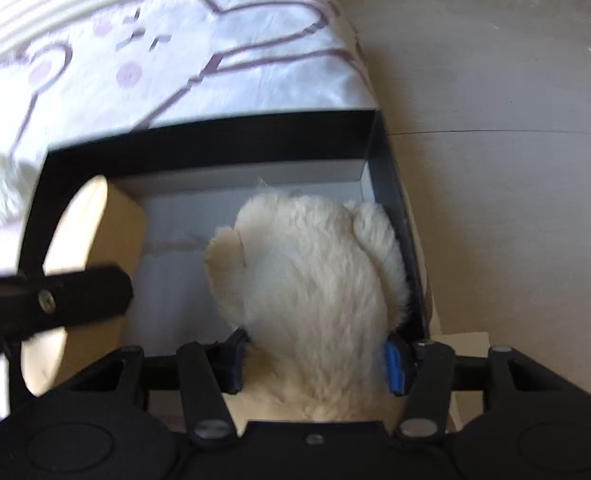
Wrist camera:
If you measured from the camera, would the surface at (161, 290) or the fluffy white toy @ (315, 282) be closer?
fluffy white toy @ (315, 282)
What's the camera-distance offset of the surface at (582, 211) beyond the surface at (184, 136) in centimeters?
21.5
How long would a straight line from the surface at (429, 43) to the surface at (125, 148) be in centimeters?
59.2
